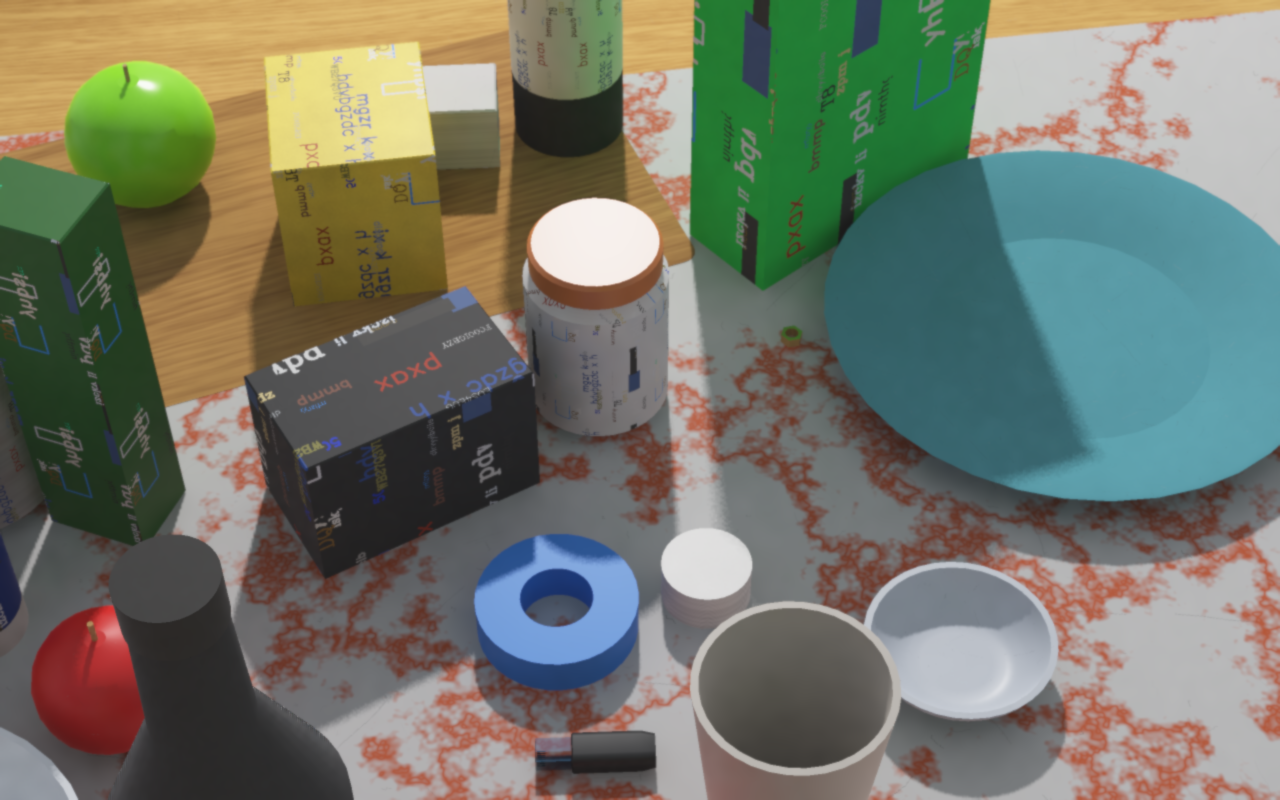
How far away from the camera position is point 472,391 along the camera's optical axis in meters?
0.92

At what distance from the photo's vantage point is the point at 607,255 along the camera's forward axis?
3.081ft

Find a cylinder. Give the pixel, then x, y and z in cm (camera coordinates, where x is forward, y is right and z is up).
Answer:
(705,577), at (91.5, 2.9, -7.7)

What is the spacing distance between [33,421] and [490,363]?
0.653 ft

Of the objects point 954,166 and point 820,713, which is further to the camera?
point 954,166

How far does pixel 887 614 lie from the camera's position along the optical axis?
910 mm

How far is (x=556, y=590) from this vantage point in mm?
933

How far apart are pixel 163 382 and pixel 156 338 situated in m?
0.03

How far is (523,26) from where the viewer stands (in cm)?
108.3

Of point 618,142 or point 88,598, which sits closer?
point 88,598

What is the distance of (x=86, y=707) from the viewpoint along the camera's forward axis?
84.0 cm

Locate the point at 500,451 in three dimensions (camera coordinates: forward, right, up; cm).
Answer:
(94.8, -6.3, -2.3)

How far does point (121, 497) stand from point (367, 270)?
0.19 metres

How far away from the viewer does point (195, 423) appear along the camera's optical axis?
1006mm

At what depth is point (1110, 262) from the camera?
1075mm

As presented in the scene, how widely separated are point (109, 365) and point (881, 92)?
0.40 meters

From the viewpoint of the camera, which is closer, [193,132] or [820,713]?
[820,713]

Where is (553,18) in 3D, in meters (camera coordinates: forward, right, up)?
(1.070, -0.044, 0.194)
